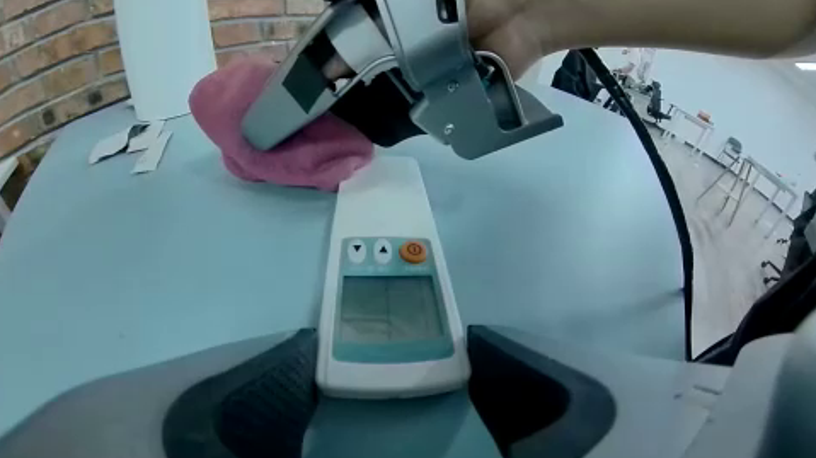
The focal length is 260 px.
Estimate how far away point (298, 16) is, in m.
0.54
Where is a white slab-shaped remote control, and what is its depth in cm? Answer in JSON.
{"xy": [390, 334], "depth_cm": 8.6}
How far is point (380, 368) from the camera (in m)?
0.08
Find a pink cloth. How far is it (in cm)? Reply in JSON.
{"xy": [322, 155], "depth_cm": 15.4}
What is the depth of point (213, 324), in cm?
9.6
